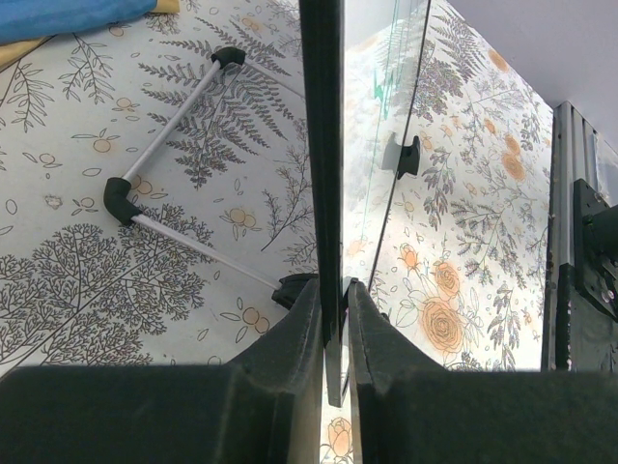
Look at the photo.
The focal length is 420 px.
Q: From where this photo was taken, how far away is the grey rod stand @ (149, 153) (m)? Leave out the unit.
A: 0.239
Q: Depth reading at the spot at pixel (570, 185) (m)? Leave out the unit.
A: 0.508
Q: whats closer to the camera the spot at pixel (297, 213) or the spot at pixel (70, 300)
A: spot at pixel (70, 300)
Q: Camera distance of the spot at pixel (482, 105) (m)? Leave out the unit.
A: 0.488
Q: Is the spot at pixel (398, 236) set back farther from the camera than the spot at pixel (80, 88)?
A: yes
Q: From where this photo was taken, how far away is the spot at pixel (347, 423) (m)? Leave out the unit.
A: 0.222
